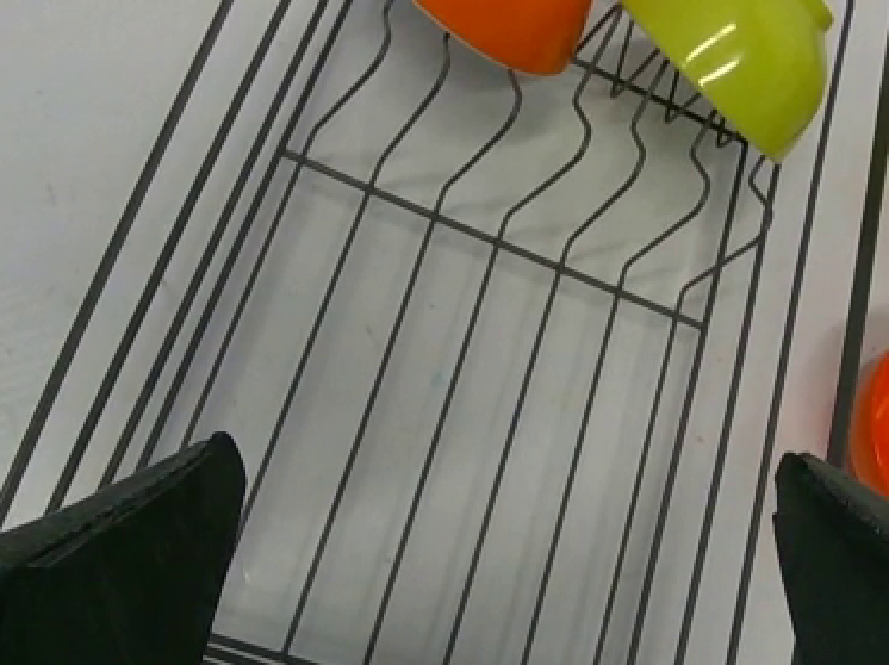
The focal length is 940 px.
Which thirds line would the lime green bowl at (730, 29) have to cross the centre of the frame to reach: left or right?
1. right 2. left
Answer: 2.
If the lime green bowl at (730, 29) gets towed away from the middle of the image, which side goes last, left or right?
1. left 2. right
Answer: 1.
